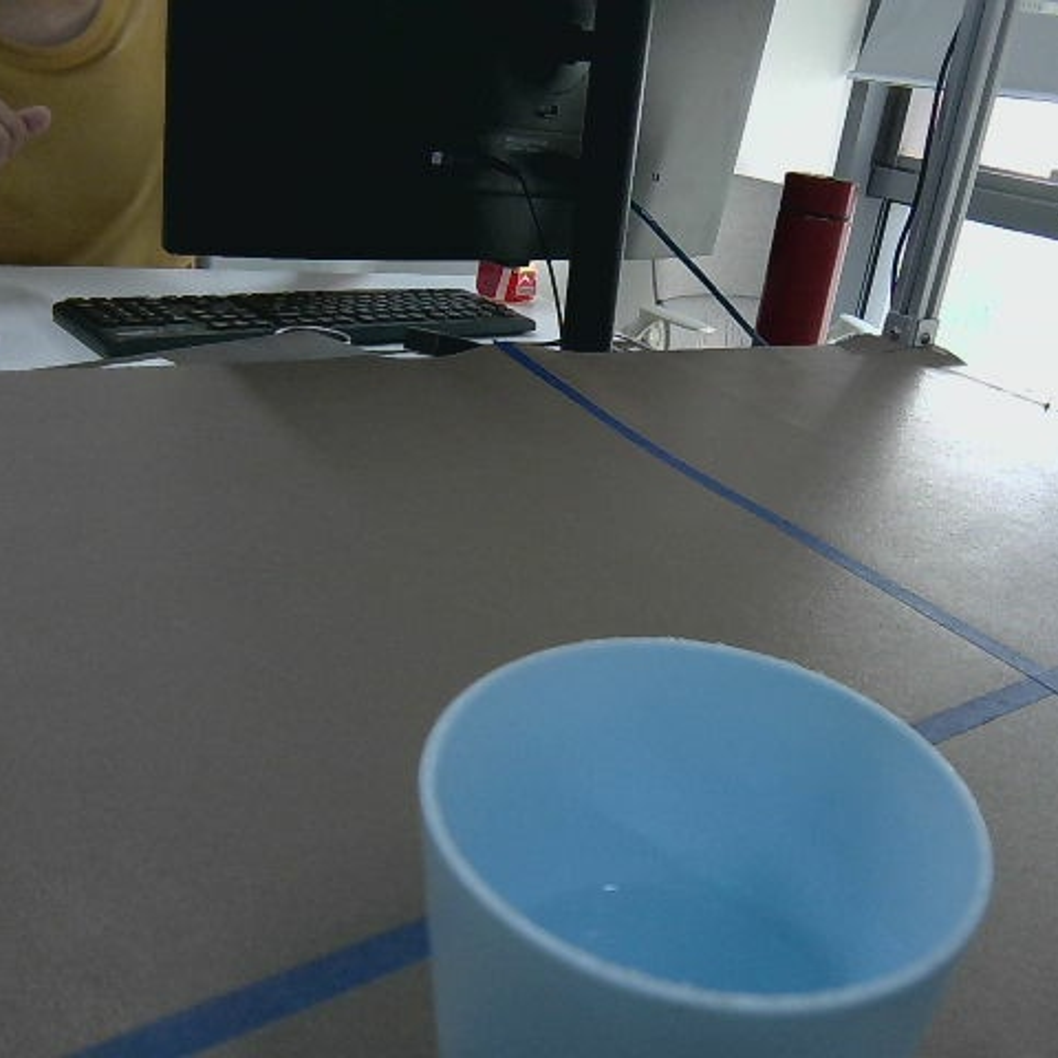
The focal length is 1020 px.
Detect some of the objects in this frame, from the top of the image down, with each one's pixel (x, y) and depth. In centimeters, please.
1. black computer monitor: [510, 131], 71.5 cm
2. red thermos bottle: [812, 230], 85.2 cm
3. black keyboard: [111, 327], 83.1 cm
4. light blue cup: [635, 847], 18.4 cm

